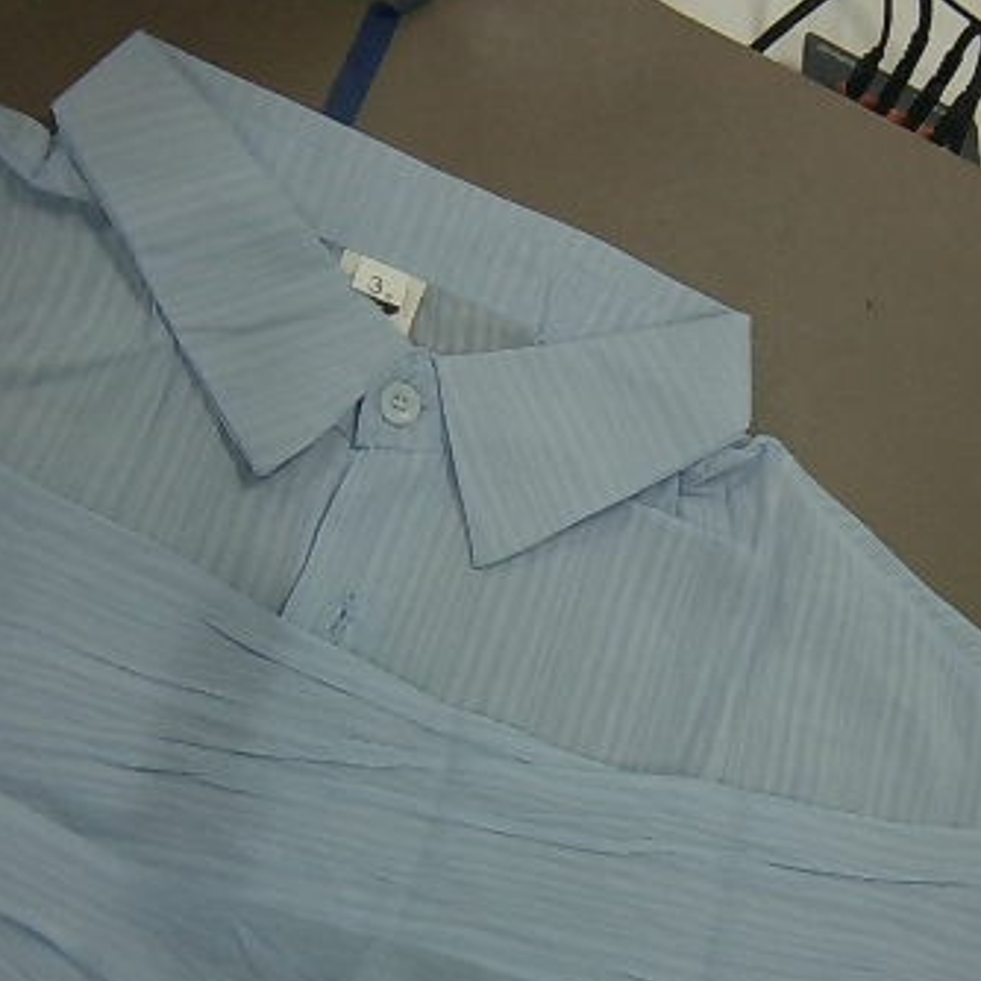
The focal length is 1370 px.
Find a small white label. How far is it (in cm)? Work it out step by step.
Location: (380, 280)
Endpoints: (355, 253), (415, 309)
Apparent span = sqrt((415 - 355)**2 + (309 - 253)**2) = 82 px
Physical span ~ 2.4 cm
Depth = focal length * physical span / apparent span = 1370 * 2.4 / 82 = 40.1 cm
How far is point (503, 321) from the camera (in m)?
0.418
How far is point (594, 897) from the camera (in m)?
0.378
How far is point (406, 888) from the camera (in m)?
0.360
